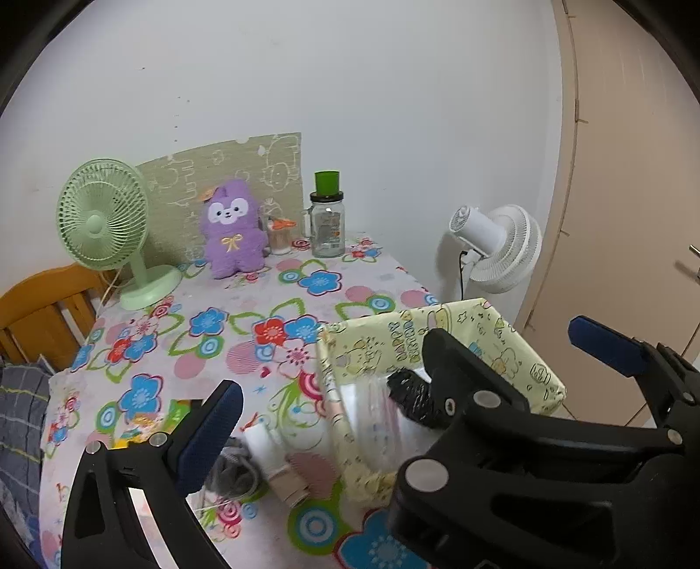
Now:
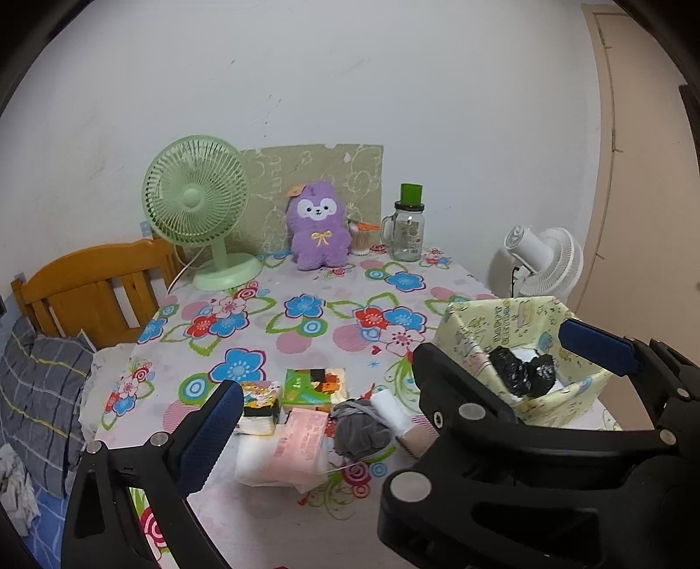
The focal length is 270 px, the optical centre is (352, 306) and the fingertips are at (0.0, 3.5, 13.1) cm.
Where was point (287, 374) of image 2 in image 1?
[170, 405]
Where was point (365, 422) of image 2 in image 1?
[224, 465]
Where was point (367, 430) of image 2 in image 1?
[226, 474]
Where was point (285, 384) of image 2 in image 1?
[167, 416]
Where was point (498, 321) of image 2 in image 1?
[397, 339]
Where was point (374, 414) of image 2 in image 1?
[234, 456]
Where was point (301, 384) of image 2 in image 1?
[179, 416]
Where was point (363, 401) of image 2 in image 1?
[234, 437]
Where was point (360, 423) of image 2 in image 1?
[221, 466]
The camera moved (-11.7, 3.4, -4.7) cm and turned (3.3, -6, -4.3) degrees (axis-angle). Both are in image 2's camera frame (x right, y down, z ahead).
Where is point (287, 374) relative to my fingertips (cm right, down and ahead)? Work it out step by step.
In image 1: (170, 405)
Lens distortion: too large to triangulate
Depth ≈ 30.8 cm
Right of the camera ≈ -7.8 cm
Down from the camera ≈ 8.1 cm
From the fingertips = (right, down, depth) − fingertips = (-7.8, 8.1, 30.8) − (0.0, 3.5, 13.1) = (-7.8, 4.6, 17.7) cm
Would closing now pinch that exact spot? no
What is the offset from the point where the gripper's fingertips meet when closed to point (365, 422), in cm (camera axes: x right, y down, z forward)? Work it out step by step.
In image 1: (224, 465)
Lens distortion: too large to triangulate
Depth ≈ 24.1 cm
Right of the camera ≈ 1.2 cm
Down from the camera ≈ 11.1 cm
From the fingertips = (right, down, depth) − fingertips = (1.2, 11.1, 24.1) − (0.0, 3.5, 13.1) = (1.2, 7.6, 11.0) cm
Would closing now pinch that exact spot? no
